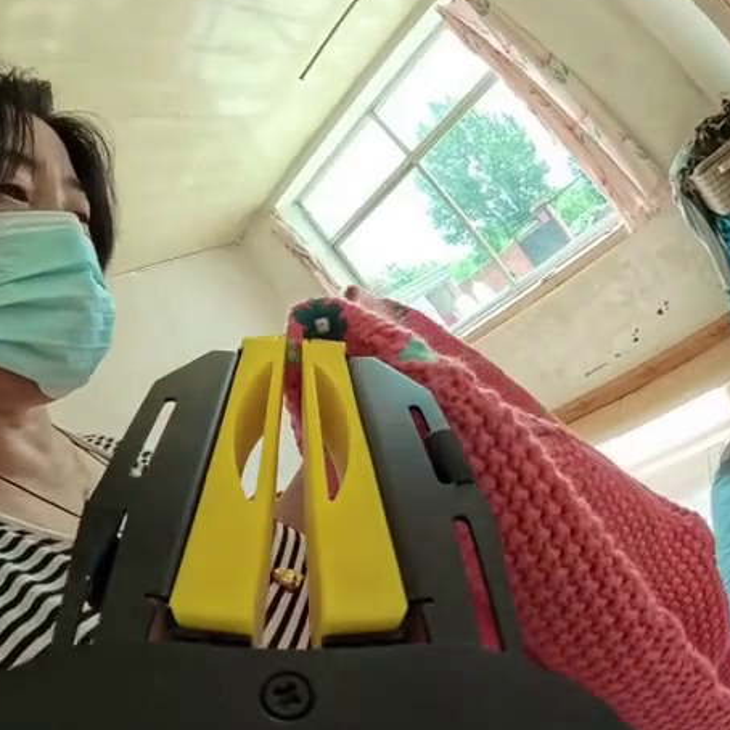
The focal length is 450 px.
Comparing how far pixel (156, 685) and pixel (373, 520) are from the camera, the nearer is pixel (156, 685).
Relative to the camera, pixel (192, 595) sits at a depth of fifty-nine millimetres.
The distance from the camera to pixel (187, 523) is sixty-eight millimetres.
